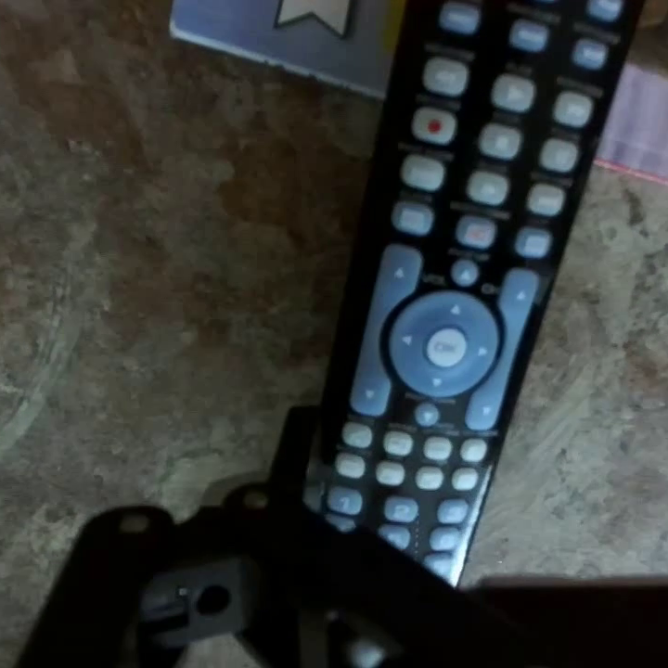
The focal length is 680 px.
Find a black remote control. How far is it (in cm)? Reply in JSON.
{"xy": [509, 66], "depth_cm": 12.5}
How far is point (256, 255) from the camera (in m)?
0.17
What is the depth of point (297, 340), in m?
0.18
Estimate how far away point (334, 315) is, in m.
0.18
